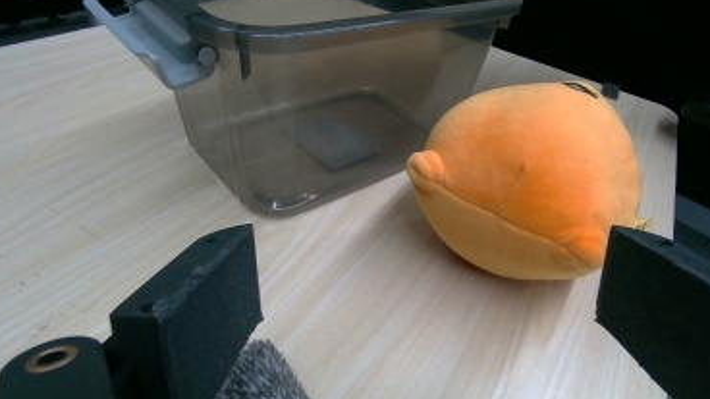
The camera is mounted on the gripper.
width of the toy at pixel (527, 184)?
From the image, the width of the toy at pixel (527, 184) is estimated at 0.130 m.
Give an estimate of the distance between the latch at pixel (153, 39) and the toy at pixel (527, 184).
Straight-line distance, the latch at pixel (153, 39) to the toy at pixel (527, 184): 0.194 m.
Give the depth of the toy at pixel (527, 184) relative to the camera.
Seen from the camera, the toy at pixel (527, 184) lies at a depth of 0.207 m.
